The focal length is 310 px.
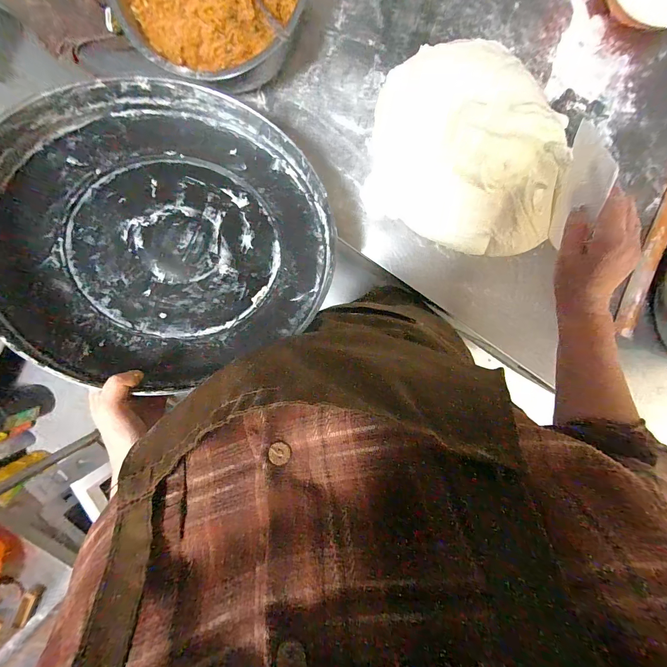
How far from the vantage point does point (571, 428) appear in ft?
1.029

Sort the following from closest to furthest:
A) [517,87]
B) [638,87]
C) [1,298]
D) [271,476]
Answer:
[271,476] → [1,298] → [517,87] → [638,87]

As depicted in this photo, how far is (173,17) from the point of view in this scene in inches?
17.55

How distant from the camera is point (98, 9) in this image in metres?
0.519

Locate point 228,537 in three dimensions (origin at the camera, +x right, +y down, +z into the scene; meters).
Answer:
(-0.052, 0.101, 0.152)

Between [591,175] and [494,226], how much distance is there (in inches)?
7.28

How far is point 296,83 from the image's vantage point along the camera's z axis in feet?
1.714

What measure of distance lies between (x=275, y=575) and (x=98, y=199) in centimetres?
48.0

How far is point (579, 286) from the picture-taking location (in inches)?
12.46

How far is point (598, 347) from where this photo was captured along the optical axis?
30.8cm

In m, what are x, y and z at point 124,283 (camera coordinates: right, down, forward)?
(-0.263, -0.063, 0.387)

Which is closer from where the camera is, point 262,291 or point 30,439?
point 262,291

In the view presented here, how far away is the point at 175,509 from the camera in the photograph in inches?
6.49

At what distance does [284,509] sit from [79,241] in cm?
42.4

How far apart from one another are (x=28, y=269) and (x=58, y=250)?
0.038m

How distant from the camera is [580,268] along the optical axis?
0.312 metres

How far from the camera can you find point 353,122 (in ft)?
1.725

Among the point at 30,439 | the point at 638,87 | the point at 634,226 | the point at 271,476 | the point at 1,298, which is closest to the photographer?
the point at 271,476

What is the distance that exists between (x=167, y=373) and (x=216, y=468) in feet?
0.710

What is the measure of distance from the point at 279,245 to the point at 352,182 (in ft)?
0.637

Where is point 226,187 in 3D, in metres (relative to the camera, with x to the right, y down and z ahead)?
(-0.157, -0.214, 0.452)

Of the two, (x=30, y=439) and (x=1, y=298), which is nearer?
(x=1, y=298)

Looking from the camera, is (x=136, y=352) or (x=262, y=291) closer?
(x=136, y=352)
